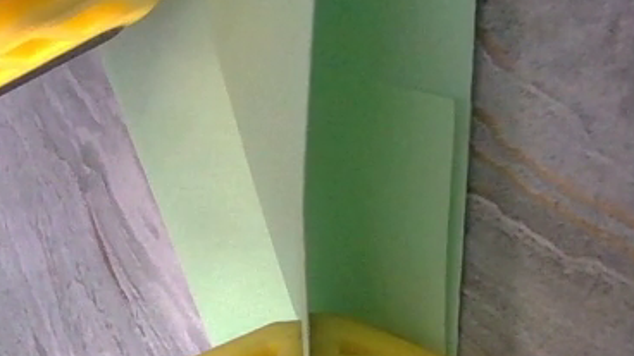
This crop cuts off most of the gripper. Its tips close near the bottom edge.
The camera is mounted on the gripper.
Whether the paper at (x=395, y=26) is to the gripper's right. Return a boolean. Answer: True
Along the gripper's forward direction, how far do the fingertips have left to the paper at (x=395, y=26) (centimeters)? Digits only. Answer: 1.0
